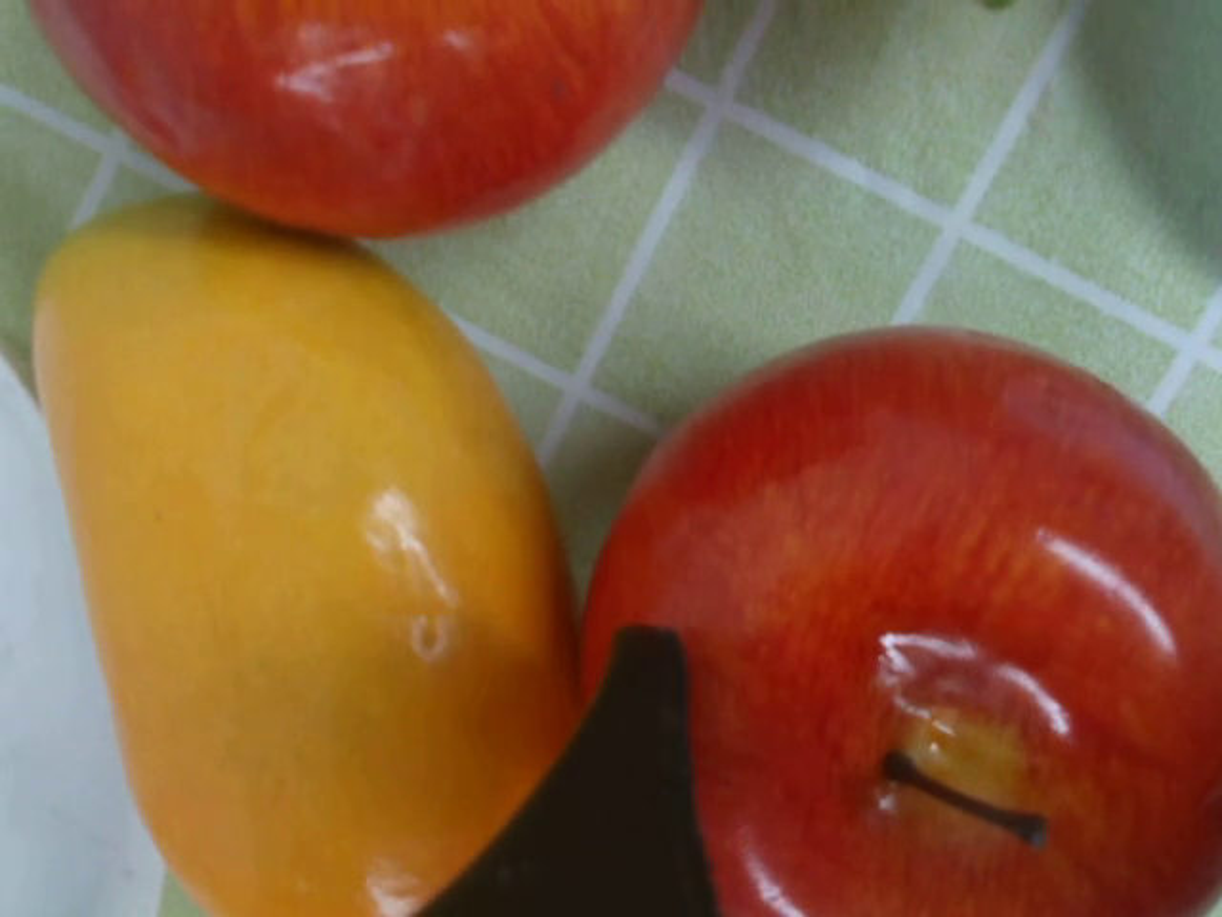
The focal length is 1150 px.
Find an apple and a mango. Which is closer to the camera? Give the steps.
Apple: at (917, 572), depth ≈ 11.1 cm
Mango: at (289, 572), depth ≈ 13.4 cm
Depths: 11.1 < 13.4
Closer to the camera: apple
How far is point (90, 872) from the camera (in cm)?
20.1
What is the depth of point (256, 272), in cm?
14.1
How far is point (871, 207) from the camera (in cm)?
17.1
